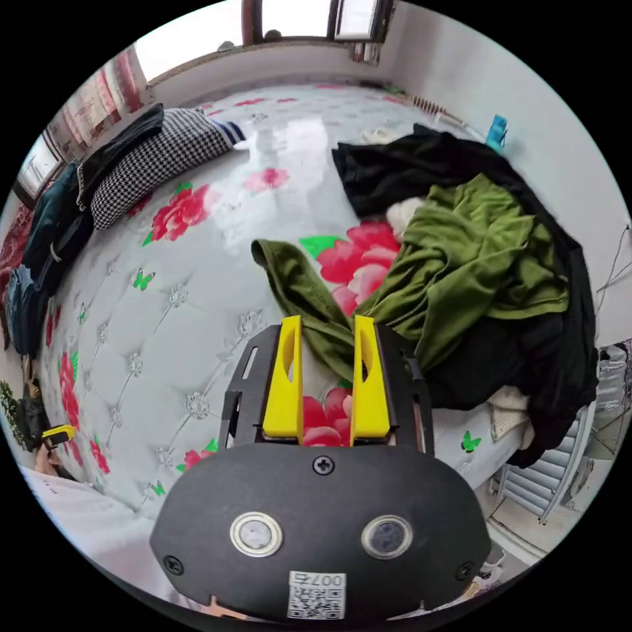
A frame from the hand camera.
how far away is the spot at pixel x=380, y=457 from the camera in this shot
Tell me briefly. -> The depth at the spot at pixel x=380, y=457 is 4.5 cm.
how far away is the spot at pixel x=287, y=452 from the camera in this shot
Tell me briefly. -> The depth at the spot at pixel x=287, y=452 is 4.7 cm.
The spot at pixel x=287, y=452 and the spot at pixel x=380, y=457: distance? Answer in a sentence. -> The spot at pixel x=287, y=452 and the spot at pixel x=380, y=457 are 2.8 cm apart.
